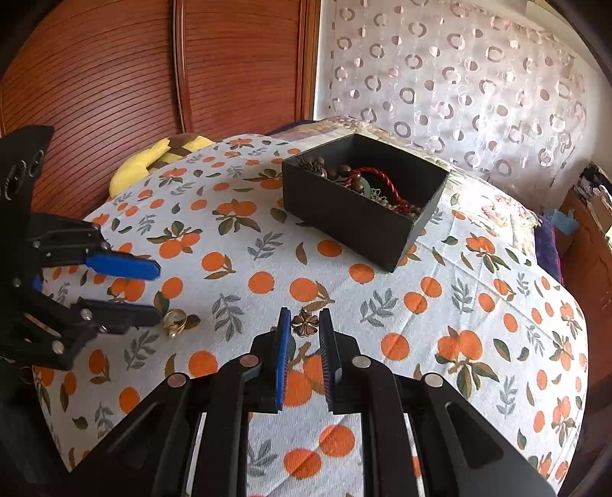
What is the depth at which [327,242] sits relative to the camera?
209 millimetres

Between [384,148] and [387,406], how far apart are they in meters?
0.263

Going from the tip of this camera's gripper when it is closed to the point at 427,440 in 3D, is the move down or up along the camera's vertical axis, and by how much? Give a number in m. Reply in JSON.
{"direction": "down", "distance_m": 0.017}

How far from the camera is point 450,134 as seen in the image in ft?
4.744

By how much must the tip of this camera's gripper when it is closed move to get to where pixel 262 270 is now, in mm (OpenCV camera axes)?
(-35, -27, 58)

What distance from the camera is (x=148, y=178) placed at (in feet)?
0.982

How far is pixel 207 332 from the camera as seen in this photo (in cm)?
14.9

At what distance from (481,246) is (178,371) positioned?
311mm

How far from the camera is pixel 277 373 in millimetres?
75

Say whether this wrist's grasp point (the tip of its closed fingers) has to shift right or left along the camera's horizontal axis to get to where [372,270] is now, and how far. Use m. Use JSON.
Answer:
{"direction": "right", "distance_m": 0.055}

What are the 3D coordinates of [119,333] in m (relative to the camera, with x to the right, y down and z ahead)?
(-0.109, 0.044, 0.101)

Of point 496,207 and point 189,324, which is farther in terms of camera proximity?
point 496,207

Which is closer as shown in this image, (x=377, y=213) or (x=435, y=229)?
(x=377, y=213)

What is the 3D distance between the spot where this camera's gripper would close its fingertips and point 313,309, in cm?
3.6

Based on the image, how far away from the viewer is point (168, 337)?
14.3 cm

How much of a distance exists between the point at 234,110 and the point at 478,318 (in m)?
1.088

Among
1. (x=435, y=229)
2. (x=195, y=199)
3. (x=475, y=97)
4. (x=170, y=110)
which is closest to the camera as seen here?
(x=435, y=229)

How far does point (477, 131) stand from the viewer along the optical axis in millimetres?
1270

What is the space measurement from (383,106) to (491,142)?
38.17 inches

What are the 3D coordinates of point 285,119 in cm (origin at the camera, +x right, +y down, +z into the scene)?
(-10.7, -76.0, 113.6)

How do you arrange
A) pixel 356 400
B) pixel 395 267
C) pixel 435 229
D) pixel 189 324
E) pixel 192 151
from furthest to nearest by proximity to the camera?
pixel 192 151 > pixel 435 229 > pixel 395 267 > pixel 189 324 > pixel 356 400

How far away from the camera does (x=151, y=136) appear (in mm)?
647

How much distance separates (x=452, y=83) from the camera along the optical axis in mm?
1152

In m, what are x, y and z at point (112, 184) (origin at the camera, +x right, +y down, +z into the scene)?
(-0.429, -0.165, 0.377)

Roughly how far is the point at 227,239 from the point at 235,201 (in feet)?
0.203

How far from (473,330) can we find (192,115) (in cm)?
99.9

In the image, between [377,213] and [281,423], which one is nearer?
[281,423]
